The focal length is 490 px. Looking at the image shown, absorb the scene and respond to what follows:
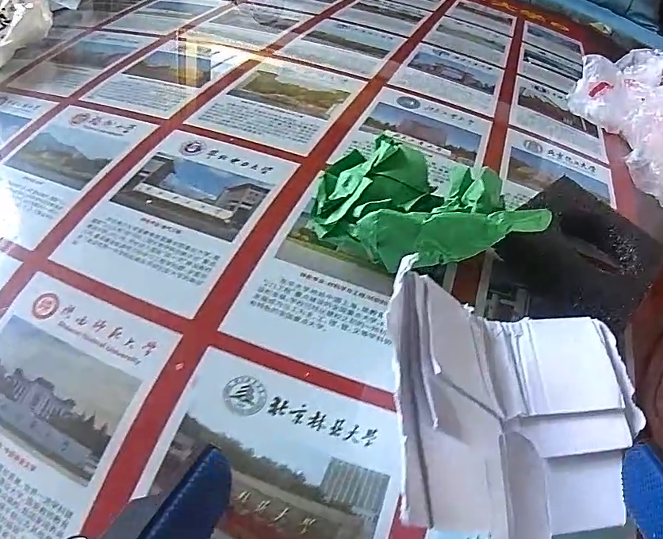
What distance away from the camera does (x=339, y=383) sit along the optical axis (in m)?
0.15

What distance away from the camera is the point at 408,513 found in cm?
9.5

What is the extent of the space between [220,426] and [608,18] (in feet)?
4.42

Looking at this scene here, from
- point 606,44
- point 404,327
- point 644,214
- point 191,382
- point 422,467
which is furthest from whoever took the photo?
point 606,44

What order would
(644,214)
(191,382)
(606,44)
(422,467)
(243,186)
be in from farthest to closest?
(606,44)
(644,214)
(243,186)
(191,382)
(422,467)

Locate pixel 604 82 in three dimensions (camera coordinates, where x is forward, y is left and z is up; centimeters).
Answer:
(25.1, -16.1, 12.0)

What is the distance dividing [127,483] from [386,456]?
0.08 metres

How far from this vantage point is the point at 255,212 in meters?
0.20

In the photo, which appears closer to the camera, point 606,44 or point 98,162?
point 98,162

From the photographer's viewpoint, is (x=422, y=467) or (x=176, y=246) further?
(x=176, y=246)

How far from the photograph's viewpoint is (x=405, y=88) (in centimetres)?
29.7

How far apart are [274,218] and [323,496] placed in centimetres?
11.3

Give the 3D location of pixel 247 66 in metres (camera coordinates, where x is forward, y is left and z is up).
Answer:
(0.296, 0.059, 0.131)

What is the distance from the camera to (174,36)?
32.3 cm

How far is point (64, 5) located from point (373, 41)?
0.28 metres

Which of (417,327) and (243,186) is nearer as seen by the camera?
(417,327)

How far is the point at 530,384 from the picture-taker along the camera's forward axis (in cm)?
13.9

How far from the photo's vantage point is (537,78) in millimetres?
357

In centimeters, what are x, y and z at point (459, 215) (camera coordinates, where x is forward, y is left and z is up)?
(16.2, -4.3, 1.9)

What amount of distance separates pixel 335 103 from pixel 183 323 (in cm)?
16.6

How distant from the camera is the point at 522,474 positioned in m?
0.12

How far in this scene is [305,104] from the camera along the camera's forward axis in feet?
0.88

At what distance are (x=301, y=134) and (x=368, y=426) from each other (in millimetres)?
157
